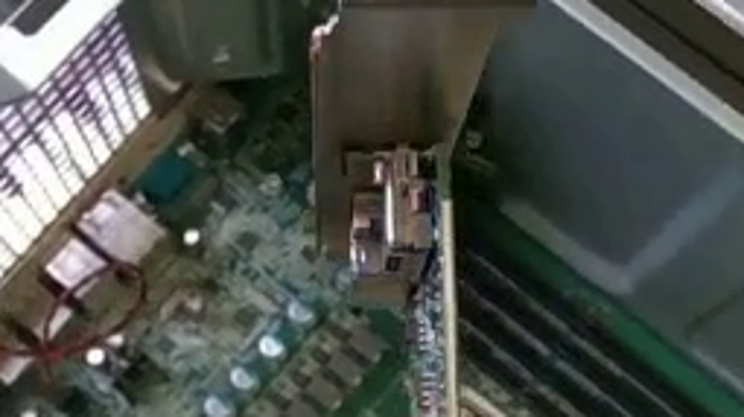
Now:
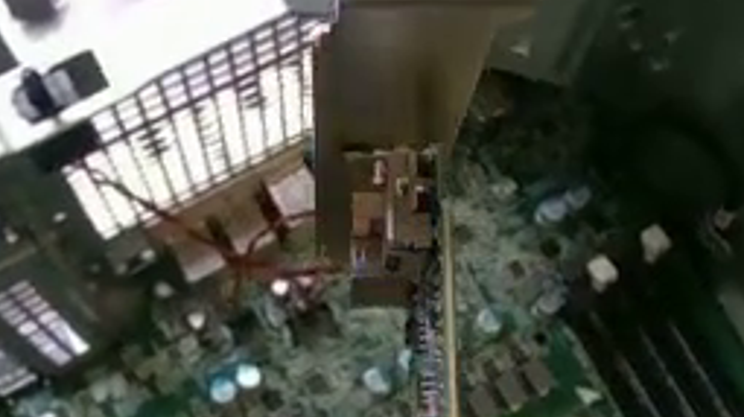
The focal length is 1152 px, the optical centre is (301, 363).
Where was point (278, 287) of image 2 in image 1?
[94, 356]
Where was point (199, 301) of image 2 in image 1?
[26, 398]
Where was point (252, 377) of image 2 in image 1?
out of view
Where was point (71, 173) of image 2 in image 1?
out of view
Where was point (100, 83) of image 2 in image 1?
out of view
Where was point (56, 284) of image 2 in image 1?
out of view
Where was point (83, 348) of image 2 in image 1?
out of view
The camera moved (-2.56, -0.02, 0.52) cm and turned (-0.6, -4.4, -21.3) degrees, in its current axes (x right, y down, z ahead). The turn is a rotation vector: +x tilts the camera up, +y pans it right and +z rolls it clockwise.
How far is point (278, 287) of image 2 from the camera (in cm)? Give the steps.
Match in image 1: (94, 356)
Lens distortion: small
Corrected for the turn = (94, 356) rotated by (0.6, 4.4, 21.3) degrees = (201, 287)
Disparity in x = 201 - 278 = -77 px
Pixels from centre = 201 - 301 = -100 px
Depth = (focal length * move right - pixels from centre * move ahead) / disparity = (1152 * (-2.56) - (-100) * 0.52) / (-77) = (-2949.12 - (-52)) / (-77) = -2897.12 / (-77) = 37.6 cm
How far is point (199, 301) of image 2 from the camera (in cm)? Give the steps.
Match in image 1: (26, 398)
Lens distortion: small
Corrected for the turn = (26, 398) rotated by (0.6, 4.4, 21.3) degrees = (124, 301)
Disparity in x = 124 - 199 = -75 px
Pixels from centre = 124 - 301 = -177 px
Depth = (focal length * move right - pixels from centre * move ahead) / disparity = (1152 * (-2.56) - (-177) * 0.52) / (-75) = (-2949.12 - (-92.04)) / (-75) = -2857.08 / (-75) = 38.1 cm
